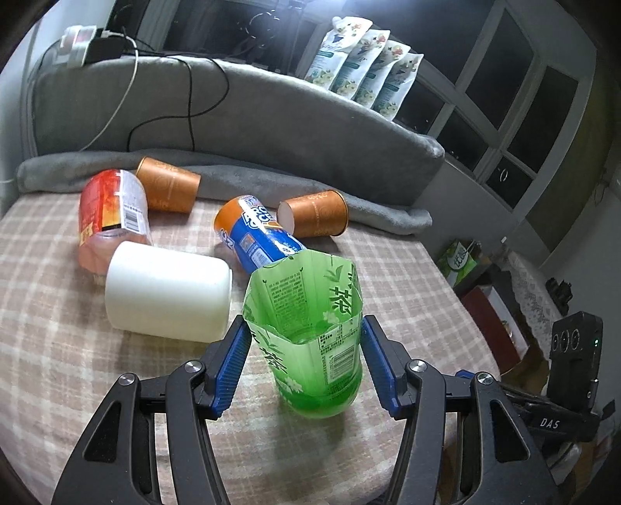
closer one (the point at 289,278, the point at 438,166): The point at 289,278.
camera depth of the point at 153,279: 14 cm.
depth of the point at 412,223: 45 cm.
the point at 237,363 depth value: 9 cm.
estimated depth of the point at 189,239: 26 cm.
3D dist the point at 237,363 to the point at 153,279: 9 cm.
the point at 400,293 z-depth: 34 cm.
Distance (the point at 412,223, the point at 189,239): 40 cm.
